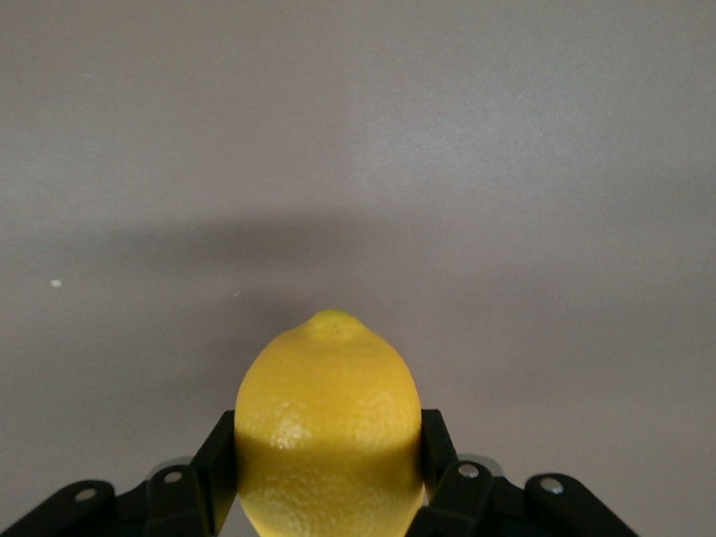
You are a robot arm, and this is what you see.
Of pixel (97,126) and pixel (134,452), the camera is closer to pixel (97,126).
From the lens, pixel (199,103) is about 25.4 cm away.
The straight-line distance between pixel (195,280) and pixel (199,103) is 10.7 cm.
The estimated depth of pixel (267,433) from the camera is 12.4 cm.
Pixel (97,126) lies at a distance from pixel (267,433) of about 23.0 cm.
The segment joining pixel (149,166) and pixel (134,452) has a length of 19.6 cm.
